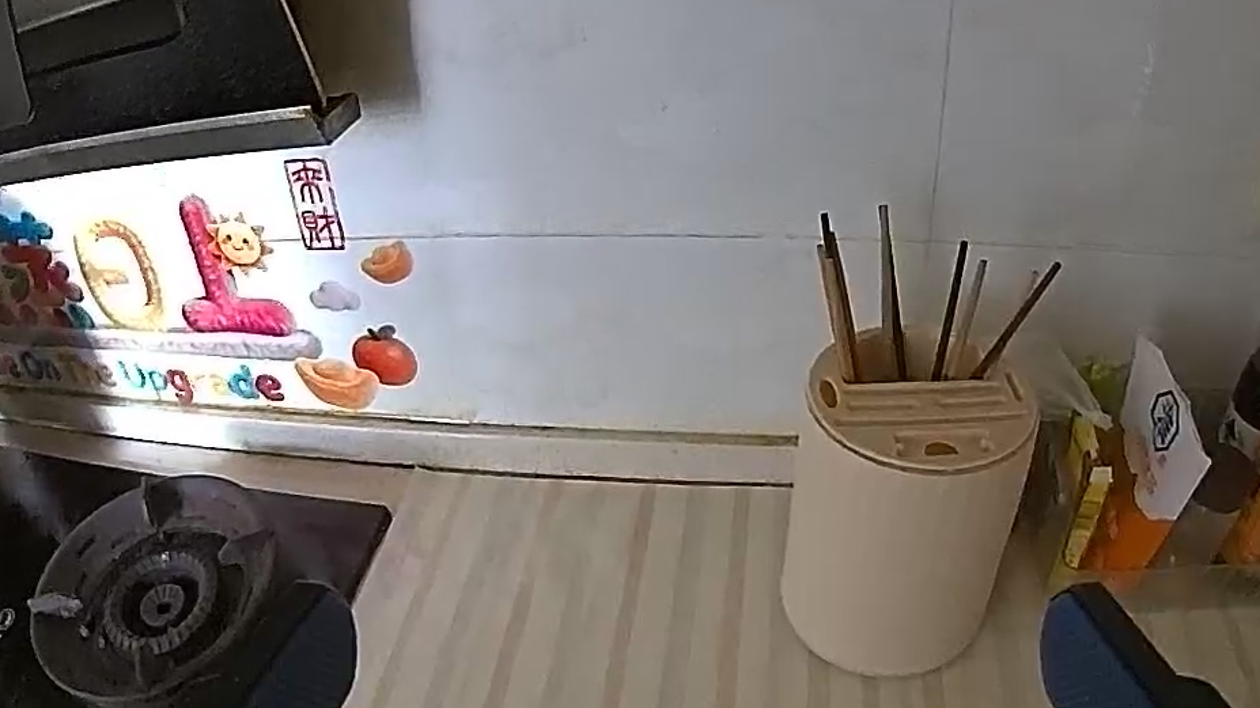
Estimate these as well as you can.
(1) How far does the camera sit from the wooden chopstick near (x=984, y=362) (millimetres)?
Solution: ~491 millimetres
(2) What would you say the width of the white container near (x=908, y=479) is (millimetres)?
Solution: ~131 millimetres
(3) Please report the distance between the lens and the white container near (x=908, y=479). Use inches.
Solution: ~16.7 inches
